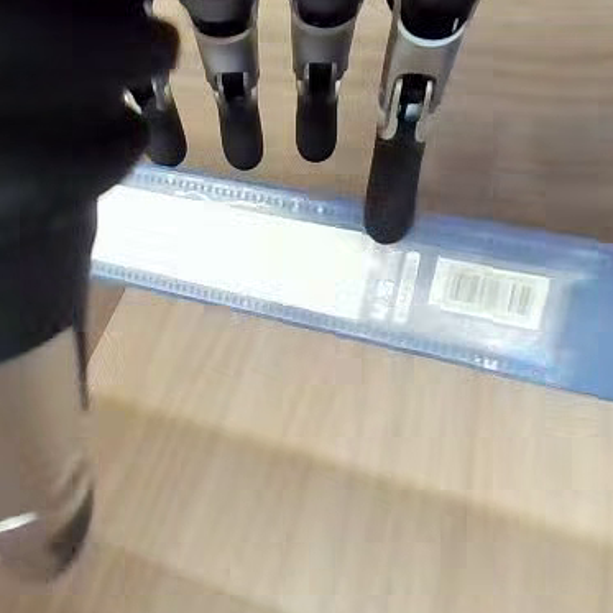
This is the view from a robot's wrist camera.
[request] How wide is the white label strip @ 510,298 where the fingers would close on it? (in millimeters) A rough figure will do. Answer in JSON.
[reply] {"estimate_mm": 15}
